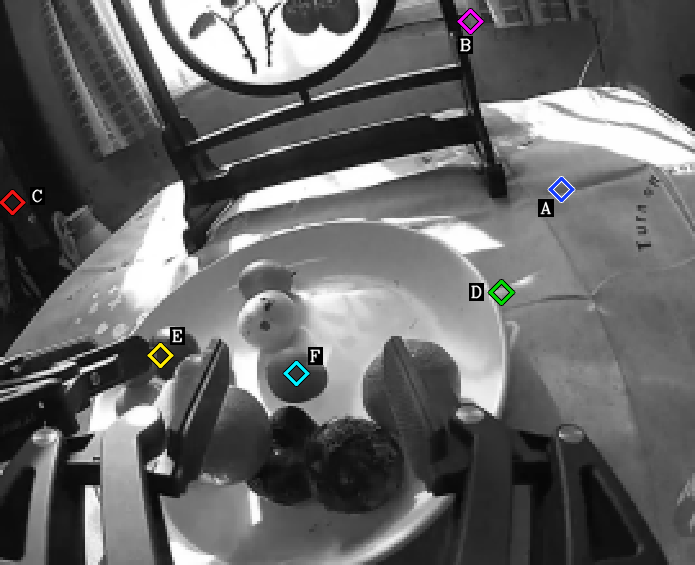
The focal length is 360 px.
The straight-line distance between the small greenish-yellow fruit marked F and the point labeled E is 10.0 centimetres.
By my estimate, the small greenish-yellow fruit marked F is 17.1 centimetres from the camera.
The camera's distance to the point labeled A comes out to 26.7 centimetres.
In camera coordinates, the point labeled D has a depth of 21.9 centimetres.
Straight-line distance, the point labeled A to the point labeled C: 191.5 centimetres.
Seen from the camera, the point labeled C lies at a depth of 107.5 centimetres.
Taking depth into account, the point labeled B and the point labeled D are 77.3 centimetres apart.
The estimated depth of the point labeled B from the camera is 64.8 centimetres.
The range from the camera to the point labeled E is 20.5 centimetres.
